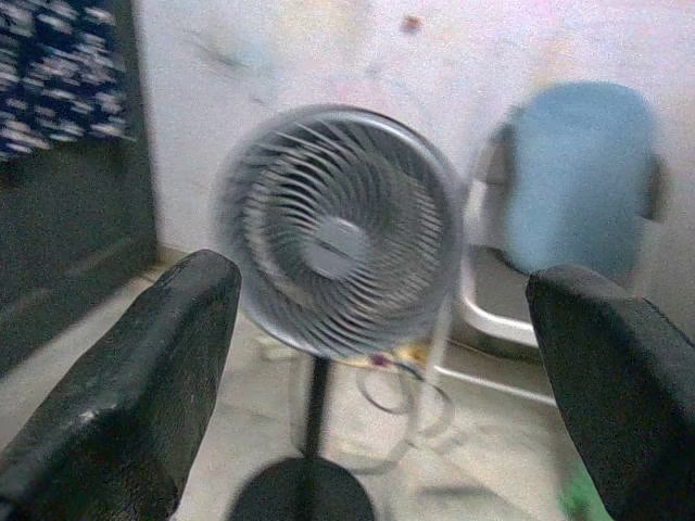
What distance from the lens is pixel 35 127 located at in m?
0.92

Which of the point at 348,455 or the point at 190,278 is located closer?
the point at 190,278

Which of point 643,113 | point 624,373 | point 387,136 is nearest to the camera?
point 624,373

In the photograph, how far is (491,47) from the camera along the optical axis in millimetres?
1008

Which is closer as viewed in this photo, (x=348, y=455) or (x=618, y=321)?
(x=618, y=321)

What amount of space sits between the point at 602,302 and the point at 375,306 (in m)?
0.37

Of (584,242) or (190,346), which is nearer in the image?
(190,346)

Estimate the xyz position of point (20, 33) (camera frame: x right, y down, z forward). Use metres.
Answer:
(-0.630, -0.433, 0.860)

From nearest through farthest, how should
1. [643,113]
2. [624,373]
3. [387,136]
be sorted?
[624,373], [387,136], [643,113]

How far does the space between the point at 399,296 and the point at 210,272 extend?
1.185 feet

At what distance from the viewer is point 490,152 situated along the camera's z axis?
3.336 ft

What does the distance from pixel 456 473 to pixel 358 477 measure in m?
0.21

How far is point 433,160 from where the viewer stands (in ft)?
1.33

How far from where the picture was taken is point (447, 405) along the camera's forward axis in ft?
3.60

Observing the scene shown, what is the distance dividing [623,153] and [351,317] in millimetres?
784

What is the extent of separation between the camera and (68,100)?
0.99 m

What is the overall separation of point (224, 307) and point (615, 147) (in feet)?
3.41

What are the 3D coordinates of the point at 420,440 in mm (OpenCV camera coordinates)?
(167, 414, 1001)

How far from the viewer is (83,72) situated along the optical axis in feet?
3.23

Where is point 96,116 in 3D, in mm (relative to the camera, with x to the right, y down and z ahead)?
(-585, -328, 1031)

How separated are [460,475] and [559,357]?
976 mm

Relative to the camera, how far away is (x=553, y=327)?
9.1 cm

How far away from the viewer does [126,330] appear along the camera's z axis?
0.215 ft
